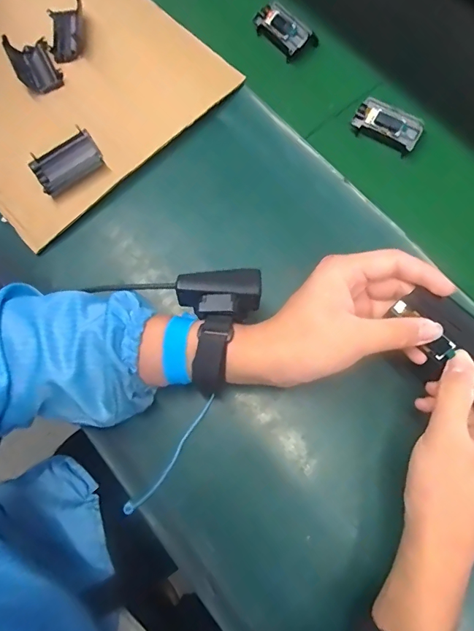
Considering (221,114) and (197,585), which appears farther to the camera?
(221,114)

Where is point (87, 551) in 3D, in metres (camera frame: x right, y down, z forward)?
(-0.166, 0.263, 0.461)

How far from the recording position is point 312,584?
0.339 m

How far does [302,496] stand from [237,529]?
0.207 ft

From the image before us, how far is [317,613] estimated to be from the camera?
0.331m

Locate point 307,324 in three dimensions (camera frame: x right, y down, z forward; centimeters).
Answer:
(5.2, 0.6, 30.5)

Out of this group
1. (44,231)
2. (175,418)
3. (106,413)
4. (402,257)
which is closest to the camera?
(402,257)

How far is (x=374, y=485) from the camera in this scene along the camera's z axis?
353 millimetres

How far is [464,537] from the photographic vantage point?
10.57 inches

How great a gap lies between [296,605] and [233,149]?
435 millimetres

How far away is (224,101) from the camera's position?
1.526 ft

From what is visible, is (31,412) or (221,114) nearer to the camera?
(31,412)

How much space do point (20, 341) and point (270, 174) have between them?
0.293 m

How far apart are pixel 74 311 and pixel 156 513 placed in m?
0.191

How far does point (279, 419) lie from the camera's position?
1.251ft

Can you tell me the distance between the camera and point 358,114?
451 millimetres

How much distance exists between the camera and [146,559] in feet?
1.761

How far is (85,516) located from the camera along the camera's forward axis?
471mm

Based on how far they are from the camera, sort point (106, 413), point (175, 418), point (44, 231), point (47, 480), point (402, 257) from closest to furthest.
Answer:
point (402, 257)
point (106, 413)
point (175, 418)
point (44, 231)
point (47, 480)

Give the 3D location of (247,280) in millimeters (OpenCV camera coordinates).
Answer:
(9, -29, 346)

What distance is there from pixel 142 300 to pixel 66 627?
0.275m

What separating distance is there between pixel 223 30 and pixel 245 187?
0.489m
